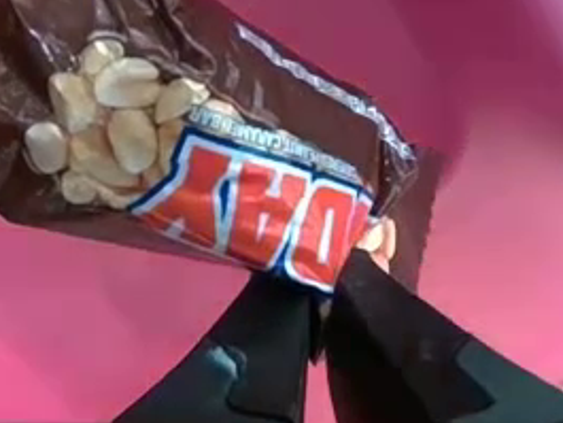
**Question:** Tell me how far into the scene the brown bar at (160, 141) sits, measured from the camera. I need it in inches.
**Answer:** 3.1 inches

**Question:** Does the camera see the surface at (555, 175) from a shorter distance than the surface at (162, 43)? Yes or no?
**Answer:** No

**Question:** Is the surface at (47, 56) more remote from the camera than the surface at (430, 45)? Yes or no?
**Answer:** No

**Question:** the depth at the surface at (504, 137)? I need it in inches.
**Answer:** 6.6 inches

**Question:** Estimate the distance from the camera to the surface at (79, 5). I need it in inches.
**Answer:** 3.0 inches

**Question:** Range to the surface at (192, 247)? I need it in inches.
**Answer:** 3.4 inches

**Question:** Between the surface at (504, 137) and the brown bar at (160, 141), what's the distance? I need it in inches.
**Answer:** 4.4 inches

